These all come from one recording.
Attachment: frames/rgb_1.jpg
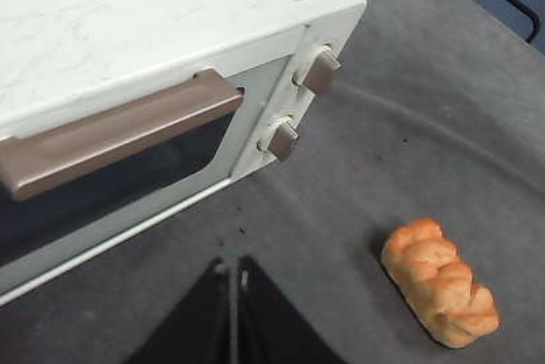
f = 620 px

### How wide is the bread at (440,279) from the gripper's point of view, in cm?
6.0 cm

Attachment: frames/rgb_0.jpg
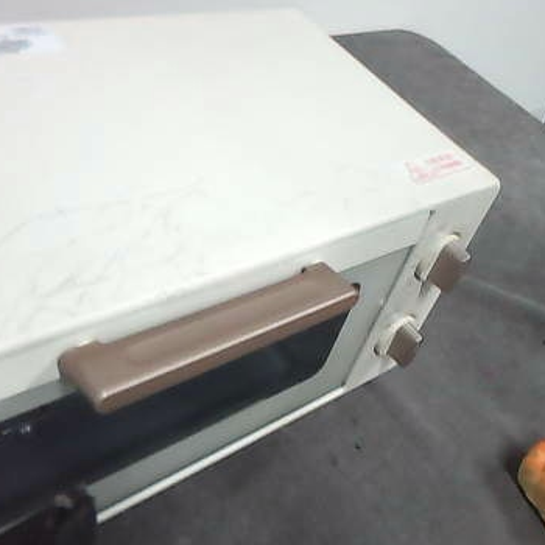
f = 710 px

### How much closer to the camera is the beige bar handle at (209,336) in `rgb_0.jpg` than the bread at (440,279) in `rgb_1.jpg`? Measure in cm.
21.2 cm

